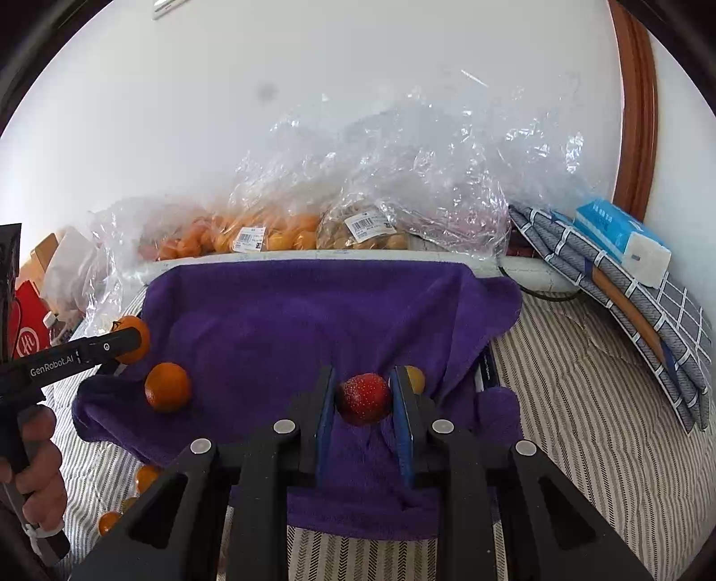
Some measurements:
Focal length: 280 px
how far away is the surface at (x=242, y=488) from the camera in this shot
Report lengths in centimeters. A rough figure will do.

5 cm

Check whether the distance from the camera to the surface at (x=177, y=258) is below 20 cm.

no

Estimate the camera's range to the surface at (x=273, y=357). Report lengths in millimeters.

212 mm

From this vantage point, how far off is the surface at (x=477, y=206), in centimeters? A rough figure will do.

25 cm

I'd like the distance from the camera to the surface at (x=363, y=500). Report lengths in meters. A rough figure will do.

0.13 m

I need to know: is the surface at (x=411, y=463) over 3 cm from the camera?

yes

